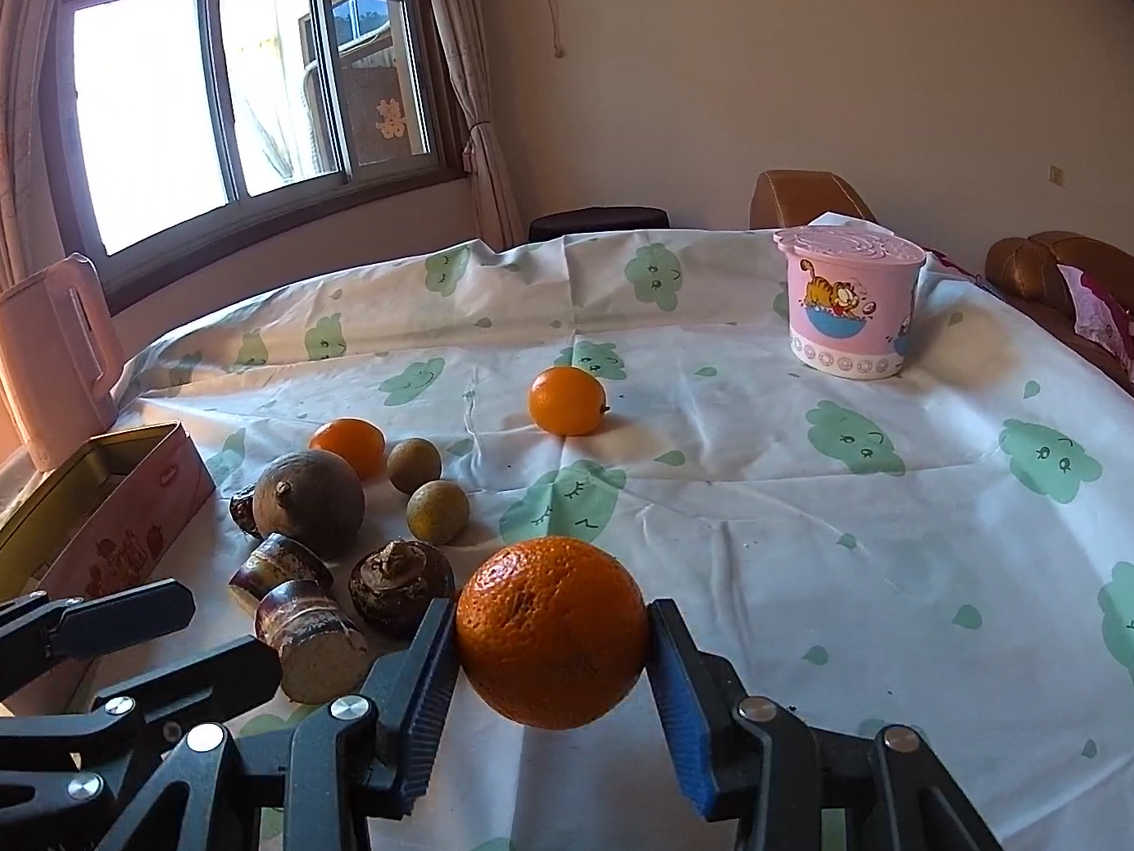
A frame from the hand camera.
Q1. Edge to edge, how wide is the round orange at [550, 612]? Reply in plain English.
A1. I'd estimate 42 millimeters.

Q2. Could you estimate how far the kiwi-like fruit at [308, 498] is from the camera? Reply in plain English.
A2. 179 millimeters or so.

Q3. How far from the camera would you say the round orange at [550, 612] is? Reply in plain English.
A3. Close to 100 millimeters.

